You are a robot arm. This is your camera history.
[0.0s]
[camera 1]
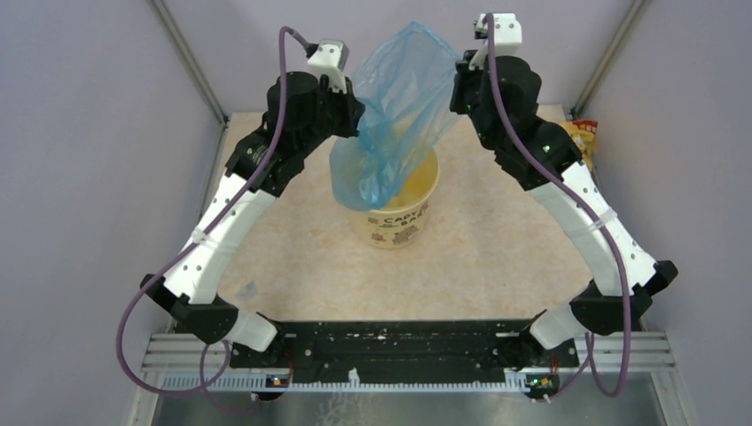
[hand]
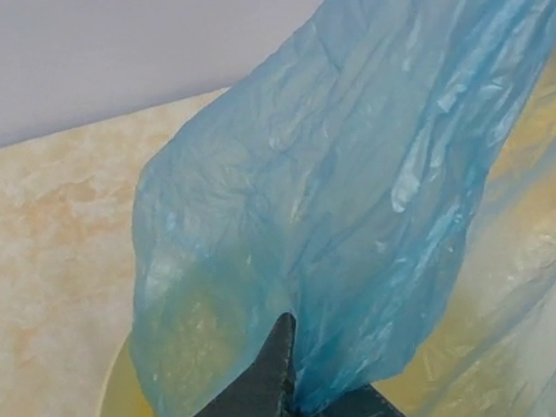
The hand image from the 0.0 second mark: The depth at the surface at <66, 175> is 635 millimetres.
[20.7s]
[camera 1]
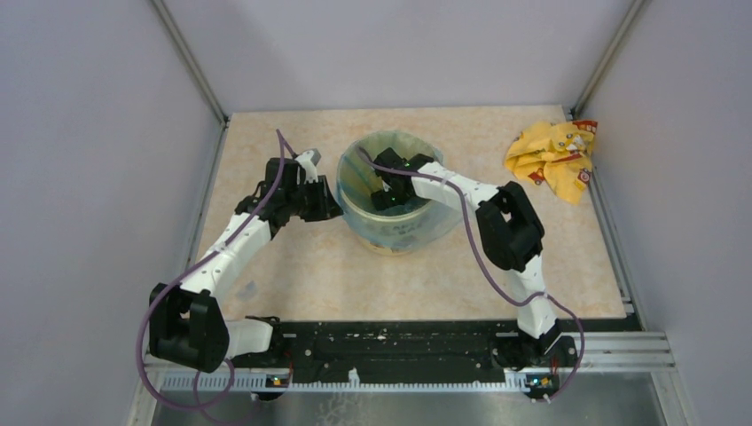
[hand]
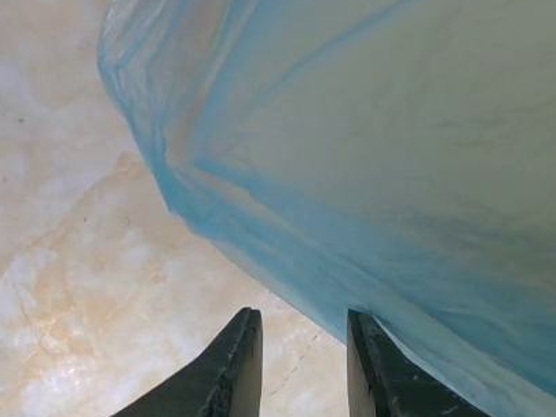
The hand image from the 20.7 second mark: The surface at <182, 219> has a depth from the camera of 267 millimetres.
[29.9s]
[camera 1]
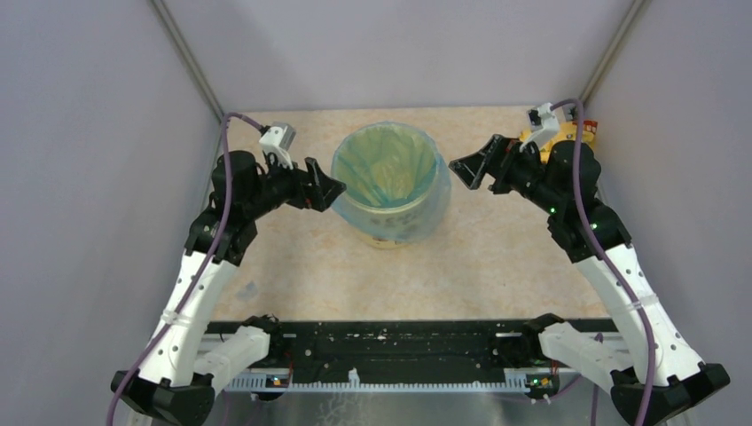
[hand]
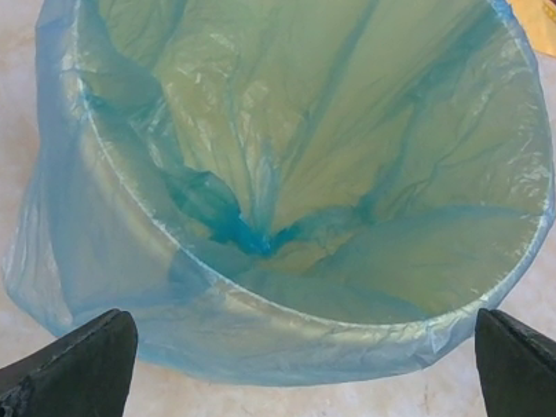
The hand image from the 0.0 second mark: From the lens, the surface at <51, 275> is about 578 millimetres away.
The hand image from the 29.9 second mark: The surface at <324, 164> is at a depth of 453 millimetres.
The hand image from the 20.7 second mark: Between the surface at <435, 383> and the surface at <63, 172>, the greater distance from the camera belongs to the surface at <63, 172>.
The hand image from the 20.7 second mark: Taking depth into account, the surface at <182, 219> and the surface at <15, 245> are 68 millimetres apart.
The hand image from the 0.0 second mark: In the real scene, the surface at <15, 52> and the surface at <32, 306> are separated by 234 millimetres, point to point.
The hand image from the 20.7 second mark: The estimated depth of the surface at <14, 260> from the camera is 242 millimetres.
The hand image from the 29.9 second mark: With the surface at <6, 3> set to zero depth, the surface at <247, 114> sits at -74 millimetres.
